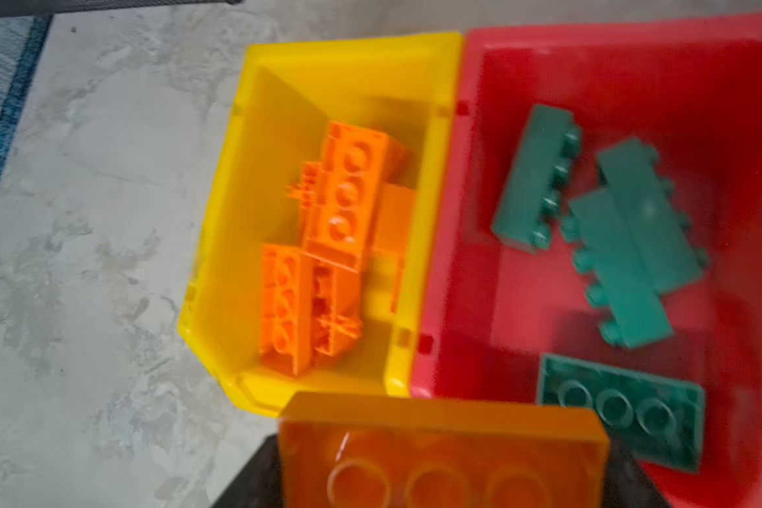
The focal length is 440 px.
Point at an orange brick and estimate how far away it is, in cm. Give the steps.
Position in the image: (361, 155)
Opposite edges: (329, 262), (370, 130)
Size in the image = √((370 − 329)² + (262 − 130)²) = 138 px
Real size ≈ 6.4 cm
Distance = focal length × real size ÷ size in the image = 440 × 6.4 ÷ 138 = 20.4 cm
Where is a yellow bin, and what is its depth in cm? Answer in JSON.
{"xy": [383, 84], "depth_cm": 23.0}
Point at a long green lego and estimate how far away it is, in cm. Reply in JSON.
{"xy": [649, 409], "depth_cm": 18.3}
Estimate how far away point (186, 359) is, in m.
0.305
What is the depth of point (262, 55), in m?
0.228
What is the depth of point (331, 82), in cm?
23.7
